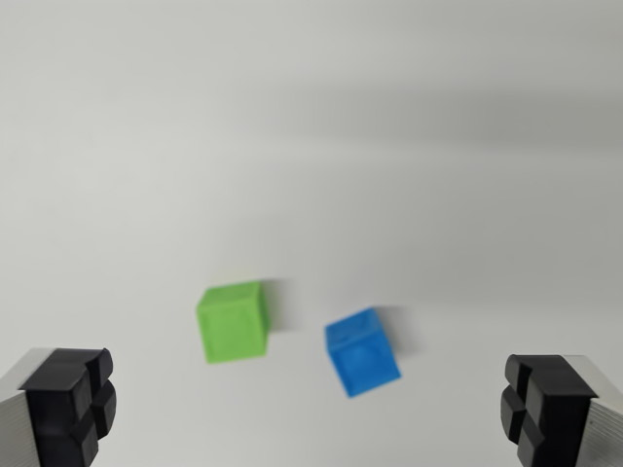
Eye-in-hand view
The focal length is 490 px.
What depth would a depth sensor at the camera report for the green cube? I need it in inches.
17.1 inches
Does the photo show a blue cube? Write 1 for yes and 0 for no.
1
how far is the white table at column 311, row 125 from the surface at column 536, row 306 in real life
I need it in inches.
11.3 inches
